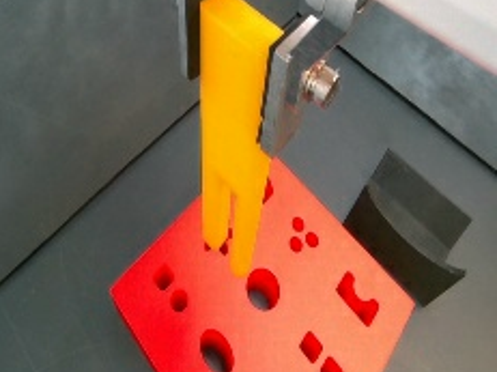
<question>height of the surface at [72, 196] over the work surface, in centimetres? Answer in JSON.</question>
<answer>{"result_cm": 1.8}</answer>
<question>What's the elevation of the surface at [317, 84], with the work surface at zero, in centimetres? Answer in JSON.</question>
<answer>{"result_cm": 30.9}</answer>
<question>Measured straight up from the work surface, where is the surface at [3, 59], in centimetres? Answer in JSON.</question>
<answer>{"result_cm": 12.5}</answer>
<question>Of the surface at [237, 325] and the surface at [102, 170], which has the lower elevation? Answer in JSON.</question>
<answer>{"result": "surface at [102, 170]"}</answer>
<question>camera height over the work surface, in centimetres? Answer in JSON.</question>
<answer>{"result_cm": 38.8}</answer>
